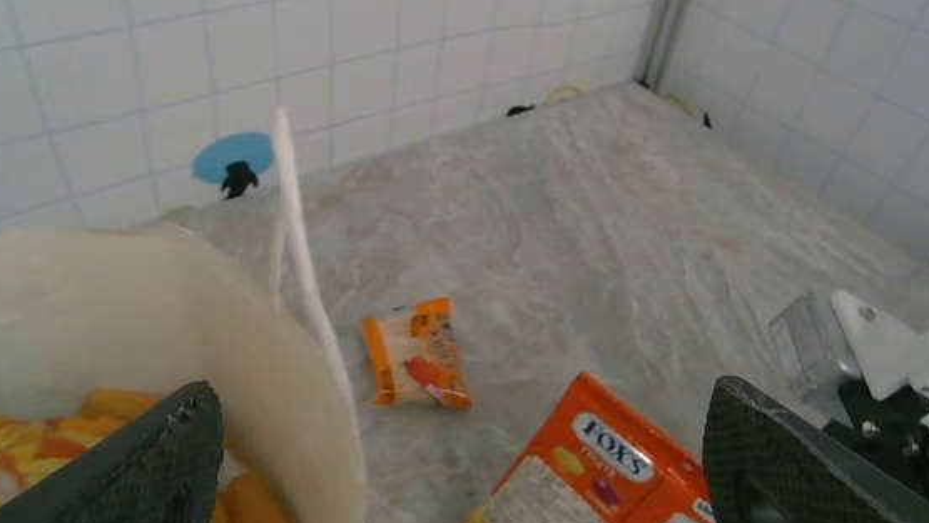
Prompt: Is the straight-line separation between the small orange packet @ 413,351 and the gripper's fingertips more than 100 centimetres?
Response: no

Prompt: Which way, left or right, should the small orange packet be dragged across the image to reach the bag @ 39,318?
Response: left

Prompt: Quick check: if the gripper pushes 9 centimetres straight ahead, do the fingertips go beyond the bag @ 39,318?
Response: no

